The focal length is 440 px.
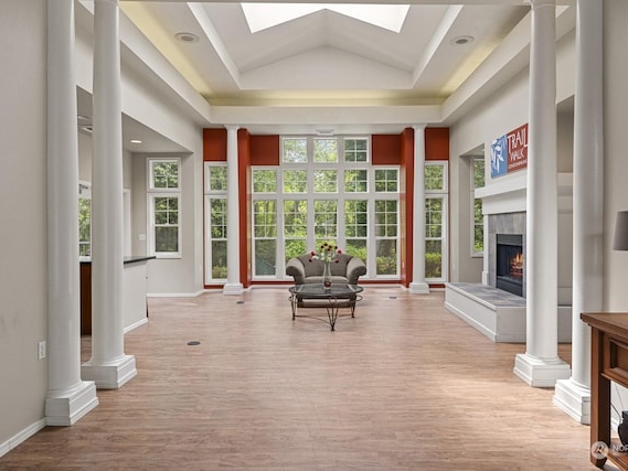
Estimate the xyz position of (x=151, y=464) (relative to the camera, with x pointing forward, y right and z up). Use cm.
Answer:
(248, -91, -128)

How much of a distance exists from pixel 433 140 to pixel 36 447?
852 cm

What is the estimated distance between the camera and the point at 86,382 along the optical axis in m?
3.30

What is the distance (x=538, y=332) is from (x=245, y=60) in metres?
6.50

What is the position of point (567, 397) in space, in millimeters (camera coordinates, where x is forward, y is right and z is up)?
(3069, 1800, -1150)

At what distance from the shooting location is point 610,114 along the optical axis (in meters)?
2.90

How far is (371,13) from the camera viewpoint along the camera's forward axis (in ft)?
22.7

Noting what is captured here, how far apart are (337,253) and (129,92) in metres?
4.38

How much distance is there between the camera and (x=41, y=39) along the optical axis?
302 cm

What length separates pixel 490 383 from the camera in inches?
145

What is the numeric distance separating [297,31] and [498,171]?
399 cm

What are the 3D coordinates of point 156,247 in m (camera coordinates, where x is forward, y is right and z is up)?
(8.92, -3.18, -0.24)

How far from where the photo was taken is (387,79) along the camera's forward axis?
27.4ft

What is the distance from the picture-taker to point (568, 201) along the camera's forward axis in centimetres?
521

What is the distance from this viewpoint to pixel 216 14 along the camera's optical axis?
6.09m

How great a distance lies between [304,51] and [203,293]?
5145 millimetres

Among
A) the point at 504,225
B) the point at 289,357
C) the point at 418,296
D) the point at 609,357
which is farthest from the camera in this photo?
the point at 418,296

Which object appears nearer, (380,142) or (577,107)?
(577,107)

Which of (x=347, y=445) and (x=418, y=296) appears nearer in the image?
(x=347, y=445)

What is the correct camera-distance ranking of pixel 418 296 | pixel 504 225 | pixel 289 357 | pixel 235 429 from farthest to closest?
pixel 418 296 → pixel 504 225 → pixel 289 357 → pixel 235 429

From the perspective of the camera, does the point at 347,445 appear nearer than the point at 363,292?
Yes

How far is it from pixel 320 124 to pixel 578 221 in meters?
6.35

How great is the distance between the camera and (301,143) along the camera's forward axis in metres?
9.81
